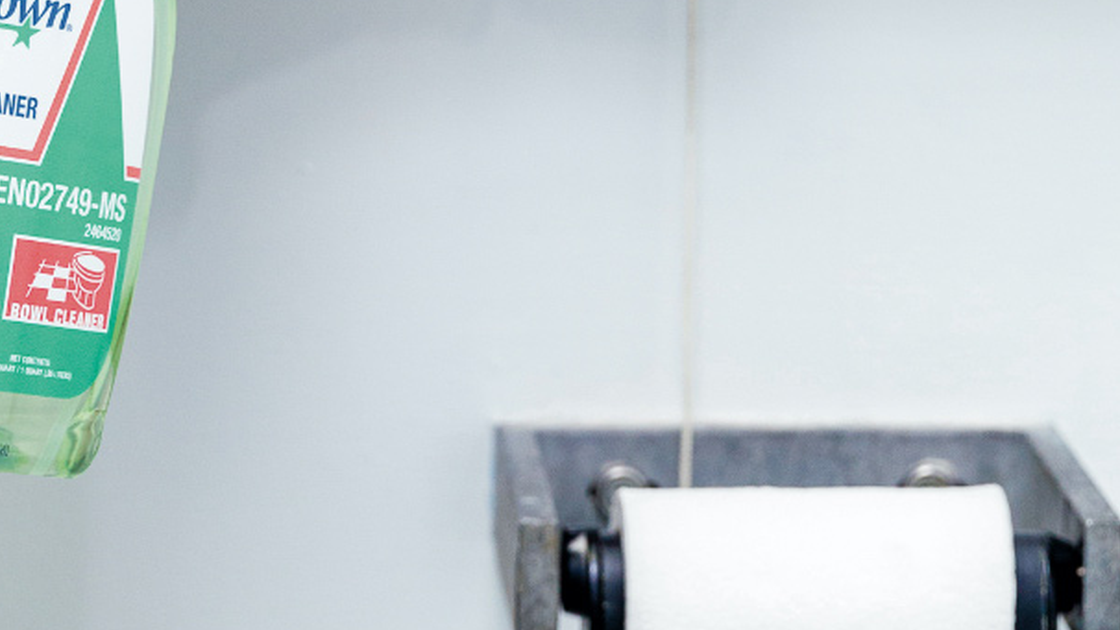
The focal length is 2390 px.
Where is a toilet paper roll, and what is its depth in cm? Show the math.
Position in the image: (815, 612)
Endpoints: (627, 616), (1011, 608)
Apparent size = sqrt((1011 - 627)^2 + (616 - 608)^2) = 384 px
Real size ≈ 10.1 cm
Distance = focal length * real size / apparent size = 2390 * 10.1 / 384 = 62.9 cm
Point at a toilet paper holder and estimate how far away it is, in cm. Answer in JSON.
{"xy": [610, 459], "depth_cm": 69.5}
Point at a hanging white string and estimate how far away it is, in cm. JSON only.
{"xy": [686, 254], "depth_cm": 69.1}
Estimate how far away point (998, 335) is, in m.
0.694
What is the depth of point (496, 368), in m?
0.697
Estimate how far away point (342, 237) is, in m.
0.693
